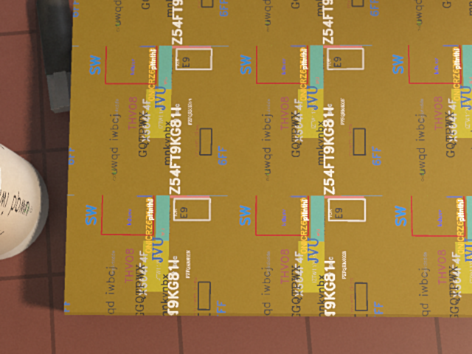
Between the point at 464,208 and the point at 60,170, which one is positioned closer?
the point at 464,208

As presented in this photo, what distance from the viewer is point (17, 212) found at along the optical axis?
0.353 metres

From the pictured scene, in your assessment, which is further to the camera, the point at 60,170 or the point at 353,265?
the point at 60,170

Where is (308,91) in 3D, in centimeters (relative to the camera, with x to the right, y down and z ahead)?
(2.8, -3.2, 36.6)

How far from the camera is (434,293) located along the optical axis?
354 mm

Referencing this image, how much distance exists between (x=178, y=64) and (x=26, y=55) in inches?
3.07

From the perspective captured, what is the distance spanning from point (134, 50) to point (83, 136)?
0.038 m

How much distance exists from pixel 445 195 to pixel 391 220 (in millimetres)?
22

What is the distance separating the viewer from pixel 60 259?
396 mm

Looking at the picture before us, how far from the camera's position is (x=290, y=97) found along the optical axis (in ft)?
1.201

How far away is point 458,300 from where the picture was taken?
1.160 ft

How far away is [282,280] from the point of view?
35.7 centimetres

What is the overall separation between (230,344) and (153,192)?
73mm

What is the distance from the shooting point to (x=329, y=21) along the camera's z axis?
1.213ft

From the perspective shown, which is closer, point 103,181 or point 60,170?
point 103,181

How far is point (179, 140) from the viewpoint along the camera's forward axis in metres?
0.365

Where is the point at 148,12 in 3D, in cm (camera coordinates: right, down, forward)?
(-3.4, -6.4, 37.3)

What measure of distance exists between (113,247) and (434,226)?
0.120 m

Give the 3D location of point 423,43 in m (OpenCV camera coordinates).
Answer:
(0.072, -0.051, 0.367)

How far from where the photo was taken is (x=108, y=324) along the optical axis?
0.392 metres
